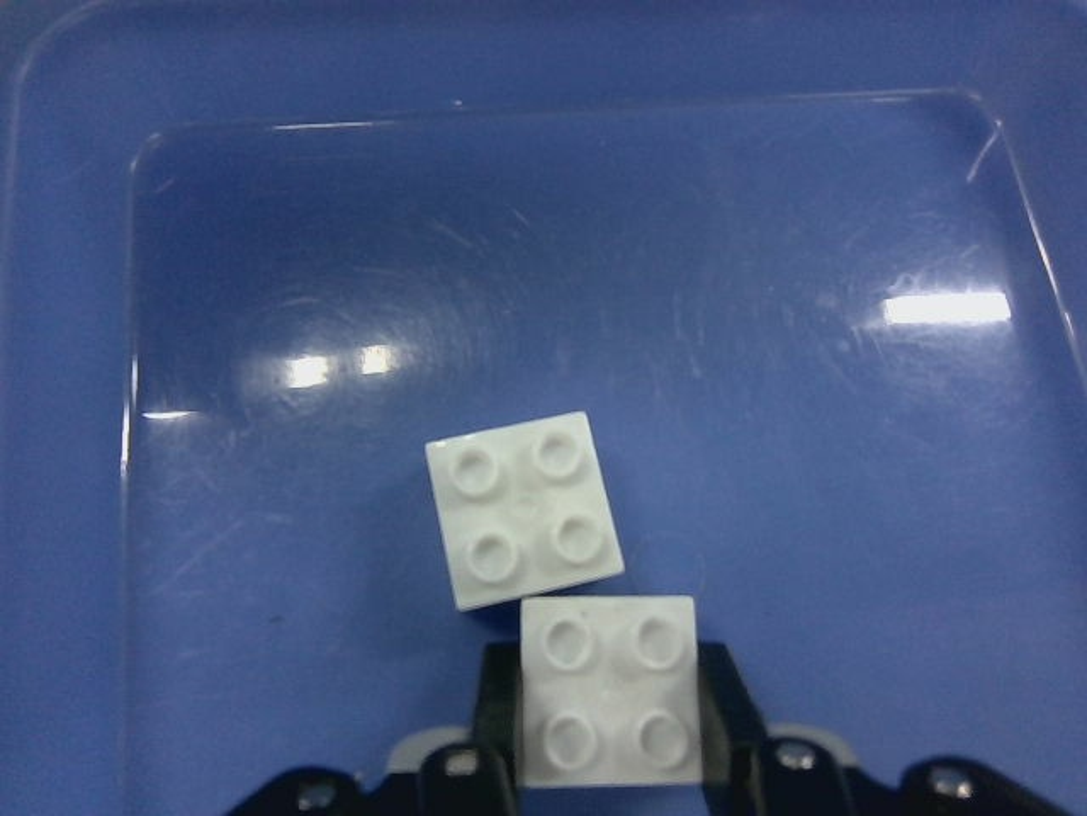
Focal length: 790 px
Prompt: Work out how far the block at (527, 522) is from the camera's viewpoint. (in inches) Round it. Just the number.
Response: 6

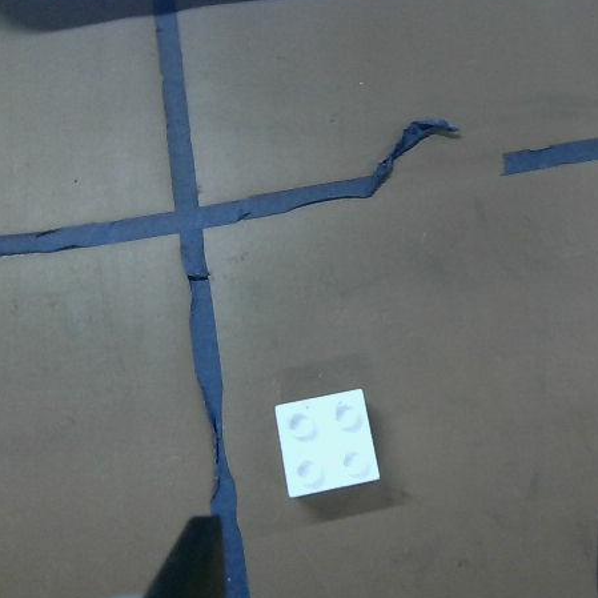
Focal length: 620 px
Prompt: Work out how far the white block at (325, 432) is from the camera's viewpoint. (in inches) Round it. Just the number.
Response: 8

